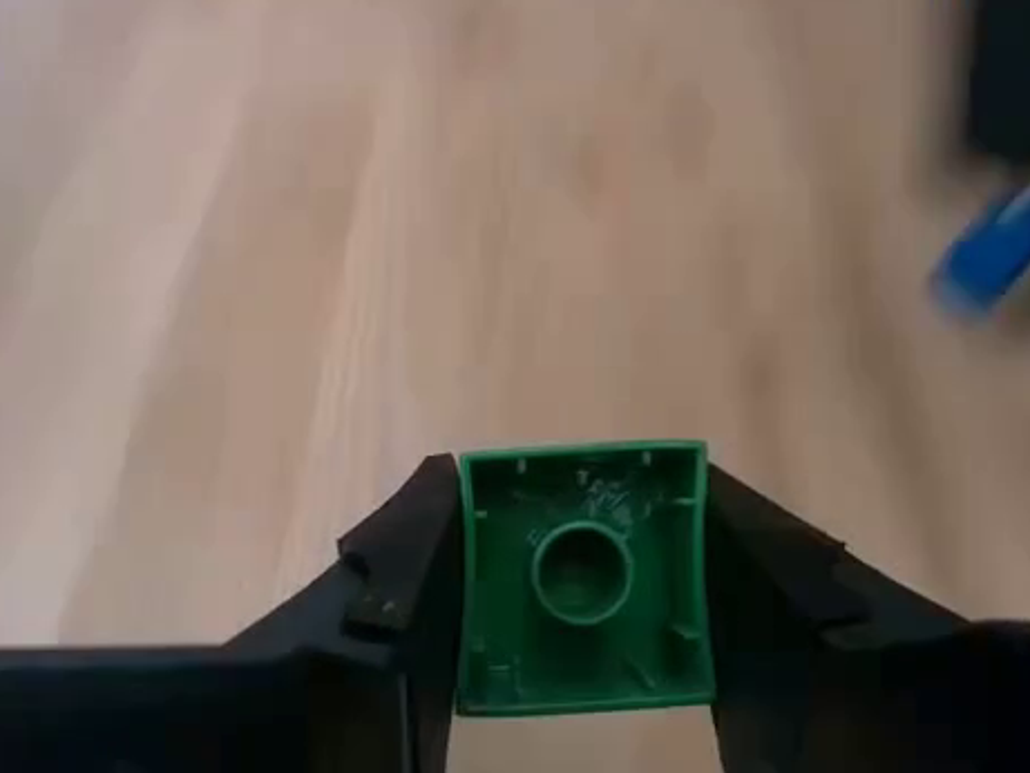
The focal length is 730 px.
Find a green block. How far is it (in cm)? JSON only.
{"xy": [584, 602], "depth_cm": 9.1}
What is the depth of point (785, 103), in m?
0.346
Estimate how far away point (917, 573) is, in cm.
22.0
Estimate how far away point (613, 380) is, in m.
0.238
